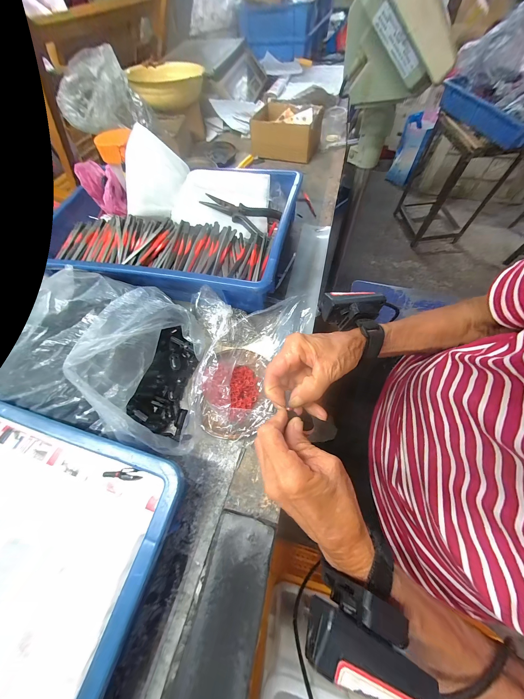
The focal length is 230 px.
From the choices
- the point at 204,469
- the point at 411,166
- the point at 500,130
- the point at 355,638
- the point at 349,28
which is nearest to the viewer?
the point at 355,638

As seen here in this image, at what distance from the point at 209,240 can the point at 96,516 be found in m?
0.382

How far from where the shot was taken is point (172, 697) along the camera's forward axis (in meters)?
0.189

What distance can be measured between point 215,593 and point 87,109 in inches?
31.77

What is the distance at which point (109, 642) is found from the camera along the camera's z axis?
0.156 metres

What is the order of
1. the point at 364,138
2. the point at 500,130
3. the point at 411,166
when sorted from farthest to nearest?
the point at 411,166 > the point at 500,130 > the point at 364,138

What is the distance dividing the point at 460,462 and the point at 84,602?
1.256 feet

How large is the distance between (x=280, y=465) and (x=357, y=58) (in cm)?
55.2

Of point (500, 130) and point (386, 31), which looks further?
point (500, 130)

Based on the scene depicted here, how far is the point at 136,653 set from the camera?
0.203 metres

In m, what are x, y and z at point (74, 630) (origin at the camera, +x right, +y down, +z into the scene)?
(-0.173, 0.259, 0.211)

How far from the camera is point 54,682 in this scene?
19.4cm

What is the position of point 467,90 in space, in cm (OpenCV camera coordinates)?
(81.4, -102.7, 90.5)

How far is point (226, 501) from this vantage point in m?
0.253

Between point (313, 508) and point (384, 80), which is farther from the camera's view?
point (384, 80)

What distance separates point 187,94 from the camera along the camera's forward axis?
0.555 m

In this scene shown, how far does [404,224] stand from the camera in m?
1.350

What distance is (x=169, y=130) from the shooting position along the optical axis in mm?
581

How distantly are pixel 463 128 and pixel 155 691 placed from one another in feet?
5.338

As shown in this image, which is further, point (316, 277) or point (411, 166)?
point (411, 166)

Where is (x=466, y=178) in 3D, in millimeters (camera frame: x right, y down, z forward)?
(1131, -948, 1263)

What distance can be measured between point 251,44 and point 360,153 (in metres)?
0.837

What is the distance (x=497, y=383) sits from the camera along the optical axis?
19.9 cm
